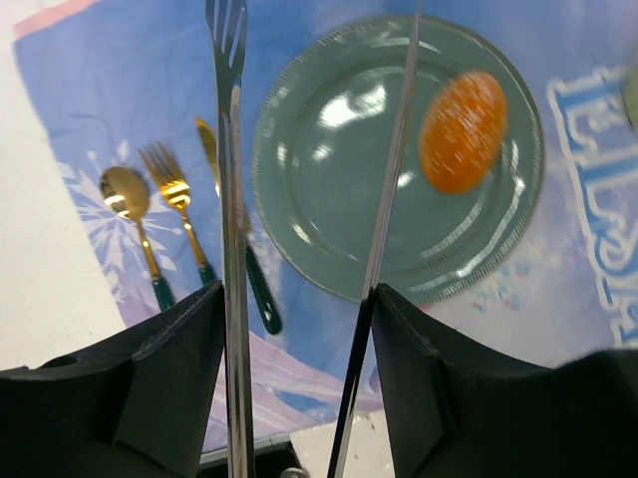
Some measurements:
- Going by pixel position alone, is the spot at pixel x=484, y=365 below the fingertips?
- Yes
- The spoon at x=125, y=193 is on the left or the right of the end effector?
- Left
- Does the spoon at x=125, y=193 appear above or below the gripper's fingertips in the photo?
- Above
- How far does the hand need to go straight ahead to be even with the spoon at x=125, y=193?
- Roughly 6.2 inches
